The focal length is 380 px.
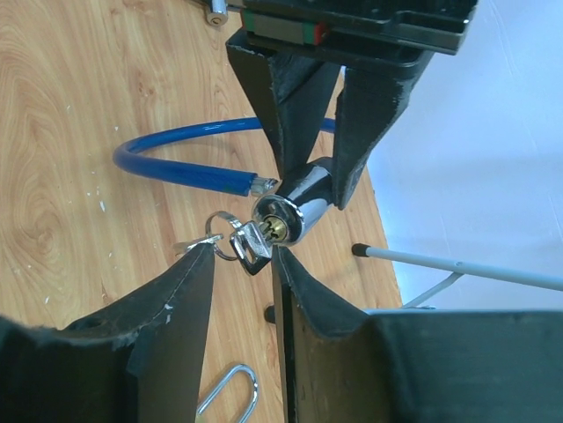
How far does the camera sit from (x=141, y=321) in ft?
0.244

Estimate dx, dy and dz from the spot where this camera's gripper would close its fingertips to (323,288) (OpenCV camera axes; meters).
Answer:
(0.026, 0.003, -0.050)

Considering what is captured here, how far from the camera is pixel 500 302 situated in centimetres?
59.8

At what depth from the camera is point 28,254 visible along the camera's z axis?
236 mm

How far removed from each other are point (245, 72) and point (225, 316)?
260 millimetres

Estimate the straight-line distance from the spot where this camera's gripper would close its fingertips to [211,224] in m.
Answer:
0.225

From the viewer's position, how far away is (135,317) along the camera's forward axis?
0.077m

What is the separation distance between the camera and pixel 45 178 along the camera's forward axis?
0.835 ft

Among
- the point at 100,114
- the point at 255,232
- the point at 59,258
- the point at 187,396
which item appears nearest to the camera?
the point at 187,396

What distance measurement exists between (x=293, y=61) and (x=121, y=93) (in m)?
0.232

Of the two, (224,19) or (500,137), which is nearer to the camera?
(224,19)

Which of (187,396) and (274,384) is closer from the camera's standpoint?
(187,396)

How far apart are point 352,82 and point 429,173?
1.865 feet

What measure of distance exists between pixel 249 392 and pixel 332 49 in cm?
32.6

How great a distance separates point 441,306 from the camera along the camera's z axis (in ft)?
2.121

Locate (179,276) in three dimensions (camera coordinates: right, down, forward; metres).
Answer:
(-0.029, 0.018, 0.106)

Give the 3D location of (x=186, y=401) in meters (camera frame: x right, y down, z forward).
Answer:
(-0.023, 0.046, 0.089)

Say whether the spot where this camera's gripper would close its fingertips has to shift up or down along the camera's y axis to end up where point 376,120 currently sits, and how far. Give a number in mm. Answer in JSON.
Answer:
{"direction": "up", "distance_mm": 48}

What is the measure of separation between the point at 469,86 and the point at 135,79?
0.507 meters

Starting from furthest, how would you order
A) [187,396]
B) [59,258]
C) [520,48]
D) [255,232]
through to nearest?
[520,48] > [59,258] > [255,232] > [187,396]

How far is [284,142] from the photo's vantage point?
165mm

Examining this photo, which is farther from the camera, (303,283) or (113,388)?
(303,283)

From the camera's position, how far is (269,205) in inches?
6.05

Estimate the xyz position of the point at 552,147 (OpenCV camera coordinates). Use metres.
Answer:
(0.378, -0.089, 0.547)

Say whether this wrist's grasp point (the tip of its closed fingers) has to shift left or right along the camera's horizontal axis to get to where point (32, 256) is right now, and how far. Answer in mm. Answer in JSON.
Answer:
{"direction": "left", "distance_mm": 149}

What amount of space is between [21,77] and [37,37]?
0.040 meters

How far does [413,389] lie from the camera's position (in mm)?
31
